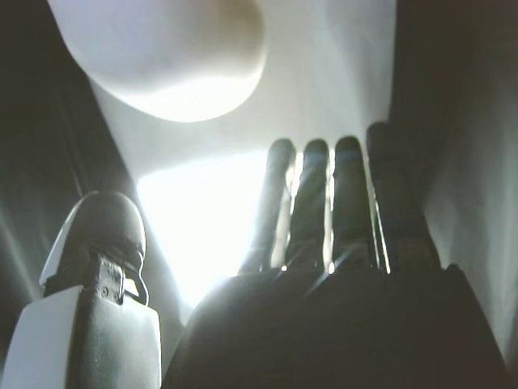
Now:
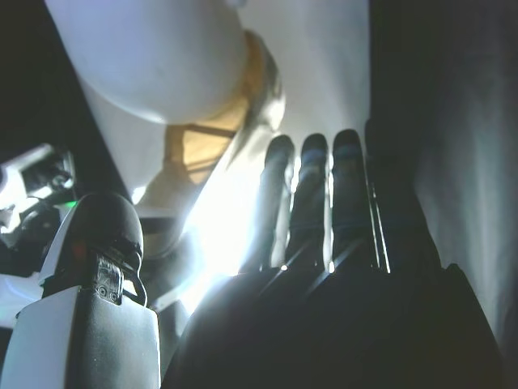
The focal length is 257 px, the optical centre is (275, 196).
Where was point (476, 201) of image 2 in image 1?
[501, 205]
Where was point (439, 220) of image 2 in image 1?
[460, 222]
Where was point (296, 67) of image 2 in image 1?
[312, 62]
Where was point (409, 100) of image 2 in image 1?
[432, 96]
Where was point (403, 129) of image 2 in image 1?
[424, 127]
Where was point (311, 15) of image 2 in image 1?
[328, 6]
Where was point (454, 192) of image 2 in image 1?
[477, 195]
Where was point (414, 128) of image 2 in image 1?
[436, 126]
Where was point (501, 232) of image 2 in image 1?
out of view
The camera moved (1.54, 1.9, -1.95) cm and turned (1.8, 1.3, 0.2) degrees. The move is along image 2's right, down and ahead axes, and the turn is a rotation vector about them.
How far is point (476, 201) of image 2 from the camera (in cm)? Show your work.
Same point in image 1: (501, 205)
Lens distortion: too large to triangulate
Depth: about 45.7 cm
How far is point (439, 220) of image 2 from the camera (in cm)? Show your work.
Same point in image 1: (460, 222)
Lens distortion: too large to triangulate
Depth: about 54.4 cm
